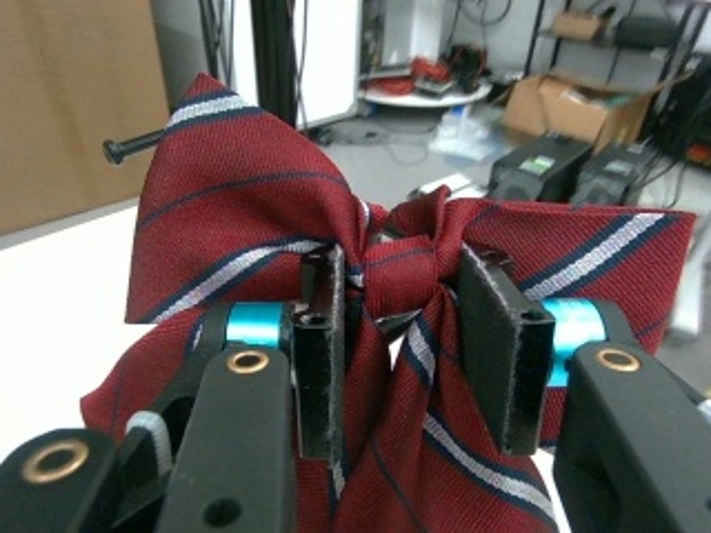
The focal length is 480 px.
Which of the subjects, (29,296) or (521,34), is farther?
(521,34)

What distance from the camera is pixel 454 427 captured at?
0.300ft

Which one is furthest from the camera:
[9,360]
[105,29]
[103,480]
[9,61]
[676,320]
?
[105,29]

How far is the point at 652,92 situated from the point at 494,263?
8.766 feet

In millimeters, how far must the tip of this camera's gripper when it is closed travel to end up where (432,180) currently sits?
2156

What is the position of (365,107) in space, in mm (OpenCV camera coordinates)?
(58, -919, 2790)

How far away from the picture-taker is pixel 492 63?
3.109 metres

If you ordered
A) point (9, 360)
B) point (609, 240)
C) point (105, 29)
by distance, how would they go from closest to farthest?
point (609, 240)
point (9, 360)
point (105, 29)

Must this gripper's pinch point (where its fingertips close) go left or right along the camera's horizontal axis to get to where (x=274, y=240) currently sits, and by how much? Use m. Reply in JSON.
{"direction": "left", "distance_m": 0.025}

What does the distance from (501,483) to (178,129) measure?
0.091m

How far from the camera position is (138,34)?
5.458 ft

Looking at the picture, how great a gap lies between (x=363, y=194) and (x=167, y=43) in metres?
1.088

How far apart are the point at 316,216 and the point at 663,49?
2838 millimetres

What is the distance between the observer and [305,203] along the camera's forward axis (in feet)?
0.317

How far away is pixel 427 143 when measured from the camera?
256.1 cm

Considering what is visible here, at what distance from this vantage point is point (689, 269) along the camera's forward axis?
152.1 centimetres

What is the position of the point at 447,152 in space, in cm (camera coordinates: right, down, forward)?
(47.2, -58.6, 247.7)

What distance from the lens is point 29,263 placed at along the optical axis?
0.475 meters

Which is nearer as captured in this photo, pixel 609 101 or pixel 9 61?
pixel 9 61

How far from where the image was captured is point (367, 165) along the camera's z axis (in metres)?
2.322

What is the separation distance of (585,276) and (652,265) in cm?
1.2

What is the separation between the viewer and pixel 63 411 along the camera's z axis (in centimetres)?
33.4

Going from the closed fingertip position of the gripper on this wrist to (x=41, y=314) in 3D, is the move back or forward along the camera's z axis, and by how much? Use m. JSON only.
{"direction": "forward", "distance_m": 0.301}

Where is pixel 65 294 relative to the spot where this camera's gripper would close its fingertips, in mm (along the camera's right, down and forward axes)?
(-272, 19, 324)

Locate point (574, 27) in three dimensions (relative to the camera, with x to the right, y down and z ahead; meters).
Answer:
(1.158, -1.265, 2.547)

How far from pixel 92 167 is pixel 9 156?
9.97 inches
